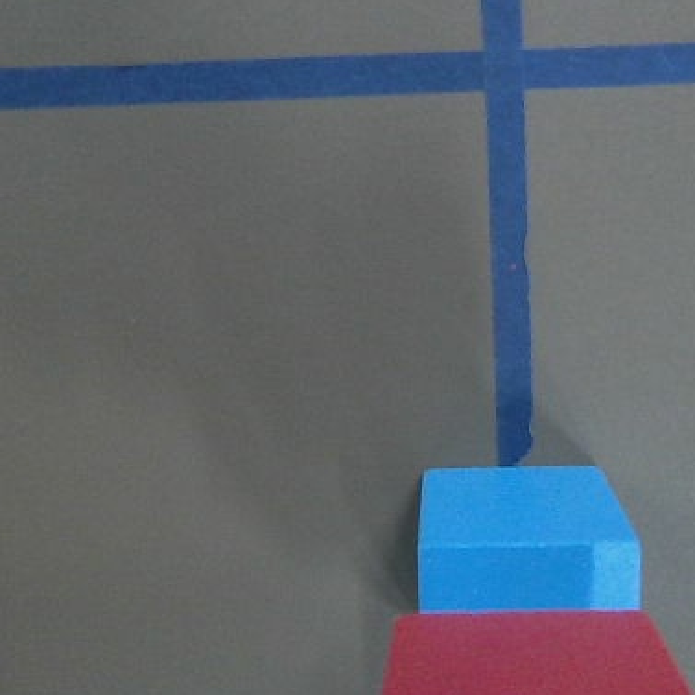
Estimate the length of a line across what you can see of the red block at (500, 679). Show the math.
Real size: about 4.9 cm
Edge pixels: (386, 679), (683, 679)
Size in pixels = 683 - 386 = 297 px
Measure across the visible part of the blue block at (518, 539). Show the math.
Real size: about 4.8 cm
Edge pixels: (419, 539), (636, 539)
Size in pixels = 636 - 419 = 217 px
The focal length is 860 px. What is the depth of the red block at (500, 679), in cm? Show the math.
Depth = focal length * real size / size in pixels = 860 * 4.9 / 297 = 14.2 cm
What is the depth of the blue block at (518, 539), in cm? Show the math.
Depth = focal length * real size / size in pixels = 860 * 4.8 / 217 = 19.0 cm
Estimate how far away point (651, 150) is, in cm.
22.4
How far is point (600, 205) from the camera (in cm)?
22.6
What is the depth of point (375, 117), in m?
0.221
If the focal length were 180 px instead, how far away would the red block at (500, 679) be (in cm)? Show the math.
Depth = focal length * real size / size in pixels = 180 * 4.9 / 297 = 3.0 cm
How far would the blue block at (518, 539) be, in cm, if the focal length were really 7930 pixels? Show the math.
Depth = focal length * real size / size in pixels = 7930 * 4.8 / 217 = 175.4 cm
